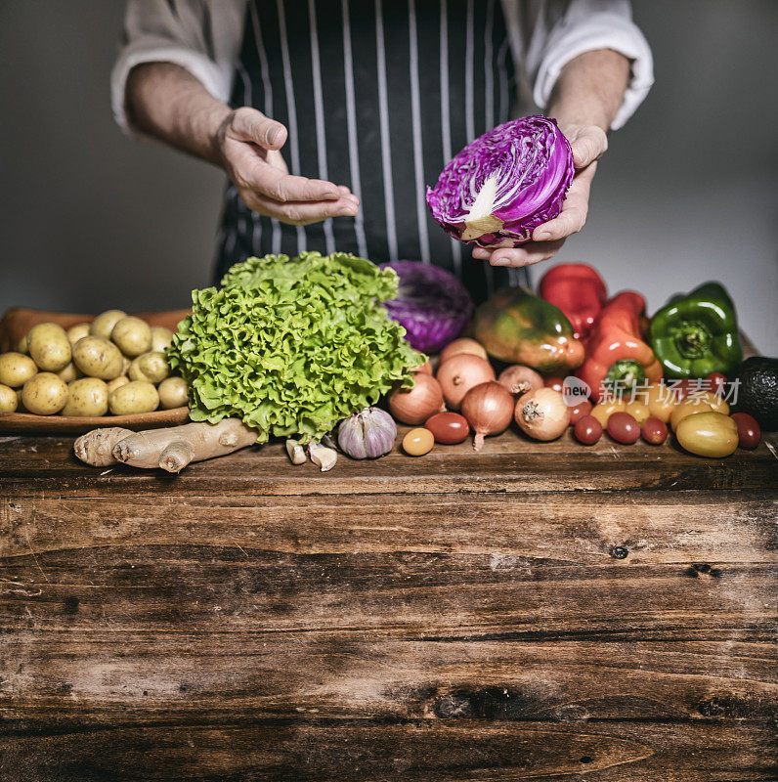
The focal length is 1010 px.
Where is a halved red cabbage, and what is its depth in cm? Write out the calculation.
Pixel: (504, 184)
Opposite edges: (443, 229), (565, 138)
Span in the image = √((565 − 443)² + (229 − 138)²) = 152 px
Real span ≈ 14.1 cm
Depth = focal length × real span / span in the image = 1010 × 14.1 / 152 = 93.7 cm
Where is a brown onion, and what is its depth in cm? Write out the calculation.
Pixel: (488, 411)
Opposite edges: (478, 450), (494, 381)
Span in the image = √((494 − 478)² + (450 − 381)²) = 71 px
Real span ≈ 7.0 cm
Depth = focal length × real span / span in the image = 1010 × 7.0 / 71 = 99.6 cm
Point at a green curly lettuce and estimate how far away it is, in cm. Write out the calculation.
Pixel: (291, 344)
Opposite edges: (172, 366), (399, 325)
Span in the image = √((399 − 172)² + (366 − 325)²) = 231 px
Real span ≈ 22.4 cm
Depth = focal length × real span / span in the image = 1010 × 22.4 / 231 = 97.9 cm
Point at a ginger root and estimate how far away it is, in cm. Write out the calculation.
Pixel: (163, 444)
Opposite edges: (75, 452), (255, 438)
Span in the image = √((255 − 75)² + (452 − 438)²) = 181 px
Real span ≈ 17.4 cm
Depth = focal length × real span / span in the image = 1010 × 17.4 / 181 = 97.1 cm
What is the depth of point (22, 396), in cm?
102.9
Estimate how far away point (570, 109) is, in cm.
110.7
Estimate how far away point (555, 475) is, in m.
0.974
